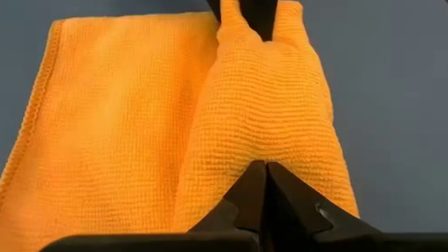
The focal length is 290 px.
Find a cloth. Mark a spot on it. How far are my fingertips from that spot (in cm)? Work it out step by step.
Where the fingertips would meet: pixel (264, 176), depth ≈ 11.0 cm
Cloth: pixel (173, 100), depth ≈ 14.1 cm
Forward = object depth - fingertip depth = 14.1 - 11.0 = 3.1 cm
Right of the fingertips ≈ -4.2 cm
Down from the fingertips ≈ -3.2 cm
Total distance = √(forward² + right² + down²) = √(3.1² + (-4.2)² + (-3.2)²) = 6.1 cm
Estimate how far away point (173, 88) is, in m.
0.143
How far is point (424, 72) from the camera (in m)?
0.152
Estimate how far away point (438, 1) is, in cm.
17.4
